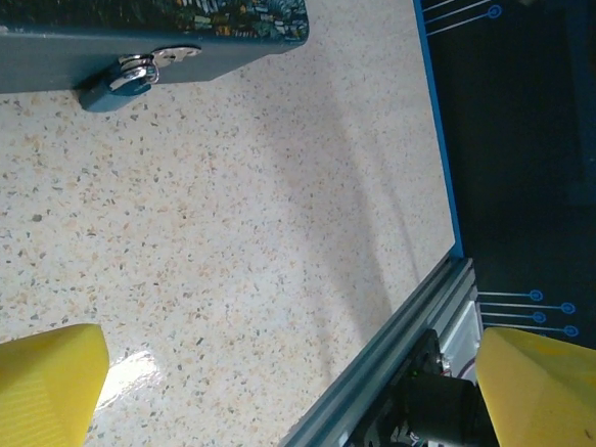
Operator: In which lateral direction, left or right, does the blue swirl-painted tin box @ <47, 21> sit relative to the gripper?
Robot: I'd say left.
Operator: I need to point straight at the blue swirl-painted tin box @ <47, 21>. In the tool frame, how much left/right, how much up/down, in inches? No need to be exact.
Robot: The sideways and vertical offset from the gripper's axis to the blue swirl-painted tin box @ <47, 21> is 3 in to the left and 3 in up.
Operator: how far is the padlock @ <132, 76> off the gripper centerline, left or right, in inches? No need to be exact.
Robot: For the padlock @ <132, 76>: 3 in to the left.
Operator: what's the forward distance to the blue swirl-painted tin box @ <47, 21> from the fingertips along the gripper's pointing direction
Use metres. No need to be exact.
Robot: Roughly 0.05 m ahead of the tips.
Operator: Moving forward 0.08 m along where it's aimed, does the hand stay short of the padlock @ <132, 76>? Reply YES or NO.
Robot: YES
